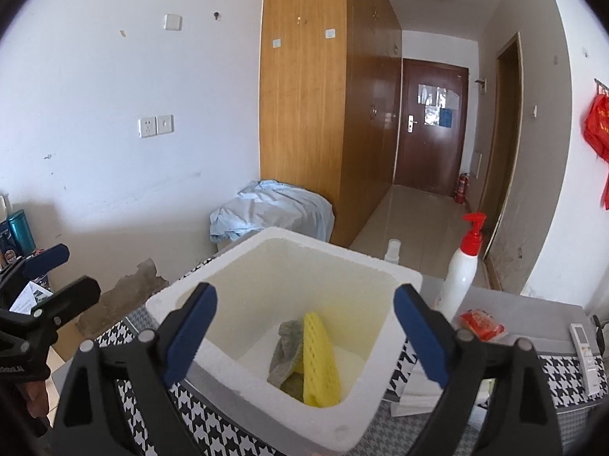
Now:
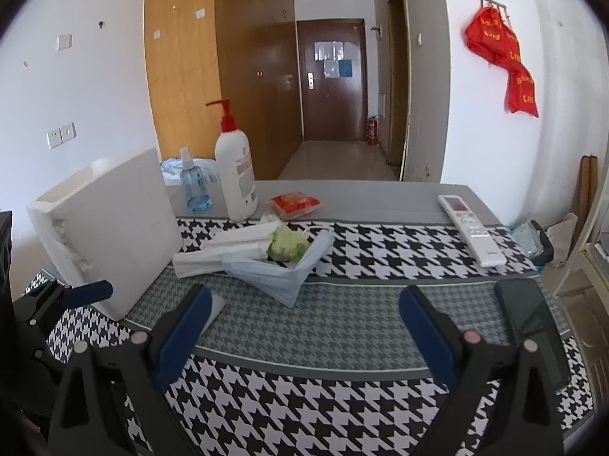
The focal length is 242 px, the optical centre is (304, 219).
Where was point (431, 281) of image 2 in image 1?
[563, 409]
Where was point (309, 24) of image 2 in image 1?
[415, 63]
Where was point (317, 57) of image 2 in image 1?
[420, 100]
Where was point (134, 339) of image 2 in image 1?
on the gripper
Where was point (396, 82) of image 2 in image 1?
[498, 145]
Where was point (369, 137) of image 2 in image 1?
[457, 193]
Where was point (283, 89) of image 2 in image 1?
[387, 128]
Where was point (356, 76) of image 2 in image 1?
[454, 127]
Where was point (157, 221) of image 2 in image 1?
hidden
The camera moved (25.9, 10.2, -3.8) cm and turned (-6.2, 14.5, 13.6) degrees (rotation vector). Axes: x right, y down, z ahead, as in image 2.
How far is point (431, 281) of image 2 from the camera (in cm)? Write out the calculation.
Match in image 1: (563, 409)
Lens distortion: too large to triangulate
Depth ≈ 25.1 cm
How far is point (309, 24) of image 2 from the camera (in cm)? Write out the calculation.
Match in image 1: (415, 63)
Lens distortion: too large to triangulate
Depth ≈ 275.2 cm
